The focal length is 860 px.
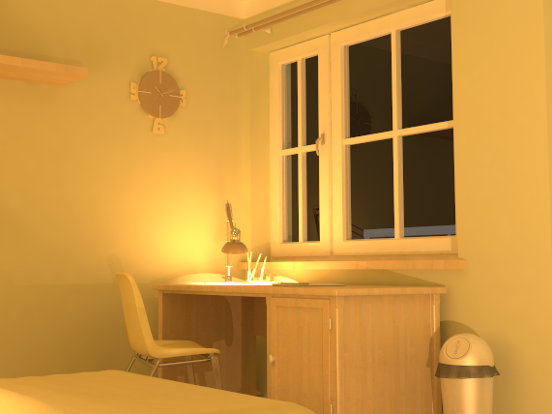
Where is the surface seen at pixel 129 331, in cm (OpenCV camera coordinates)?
(-69, 58, 398)

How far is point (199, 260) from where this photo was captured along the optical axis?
4.84 metres

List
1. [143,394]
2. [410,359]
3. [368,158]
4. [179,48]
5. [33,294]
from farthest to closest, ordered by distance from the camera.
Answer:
[179,48]
[368,158]
[33,294]
[410,359]
[143,394]

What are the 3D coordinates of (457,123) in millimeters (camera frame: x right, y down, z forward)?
(812, -376, 3903)

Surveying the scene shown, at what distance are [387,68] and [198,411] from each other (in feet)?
8.74

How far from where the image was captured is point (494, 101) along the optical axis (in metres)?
3.76

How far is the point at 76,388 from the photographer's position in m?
2.66

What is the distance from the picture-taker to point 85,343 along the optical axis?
14.3 feet

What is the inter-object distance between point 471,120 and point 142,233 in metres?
1.83

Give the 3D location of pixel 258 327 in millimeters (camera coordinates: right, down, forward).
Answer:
(-99, 673, 4811)

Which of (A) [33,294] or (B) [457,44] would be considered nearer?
(B) [457,44]

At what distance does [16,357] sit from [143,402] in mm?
1958

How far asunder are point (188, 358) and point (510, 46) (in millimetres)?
2110

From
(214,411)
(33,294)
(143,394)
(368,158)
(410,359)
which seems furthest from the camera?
(368,158)

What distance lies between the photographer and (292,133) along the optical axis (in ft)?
16.4

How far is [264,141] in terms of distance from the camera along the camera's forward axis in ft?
16.8

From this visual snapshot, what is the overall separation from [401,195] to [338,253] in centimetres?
51

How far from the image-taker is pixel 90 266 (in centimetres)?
439

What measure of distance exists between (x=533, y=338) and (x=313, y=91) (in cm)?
196

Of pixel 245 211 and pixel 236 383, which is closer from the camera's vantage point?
pixel 236 383

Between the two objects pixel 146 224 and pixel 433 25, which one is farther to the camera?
pixel 146 224

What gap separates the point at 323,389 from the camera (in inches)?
138

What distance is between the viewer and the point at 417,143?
14.0 ft
